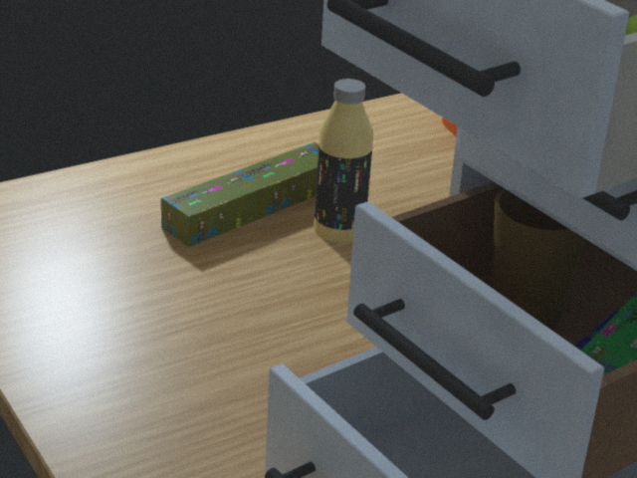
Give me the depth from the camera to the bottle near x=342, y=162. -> 128.8 centimetres
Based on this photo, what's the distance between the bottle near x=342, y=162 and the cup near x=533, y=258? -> 37.8 centimetres
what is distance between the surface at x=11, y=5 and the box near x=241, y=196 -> 283.1 centimetres
